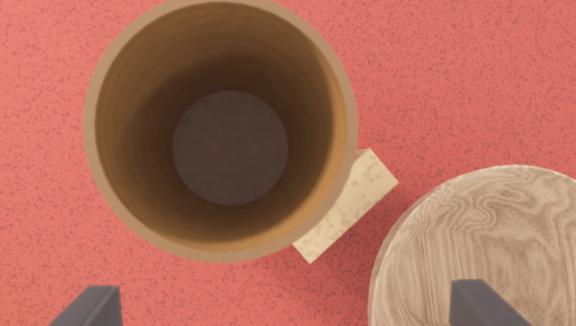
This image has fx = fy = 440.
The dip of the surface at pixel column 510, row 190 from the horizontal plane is 64°.
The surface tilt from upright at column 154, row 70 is 1°.
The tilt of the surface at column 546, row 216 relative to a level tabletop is 62°.
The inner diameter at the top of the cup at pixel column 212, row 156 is 85 mm.
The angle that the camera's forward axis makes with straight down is 7°.
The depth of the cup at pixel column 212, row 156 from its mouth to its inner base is 138 mm.
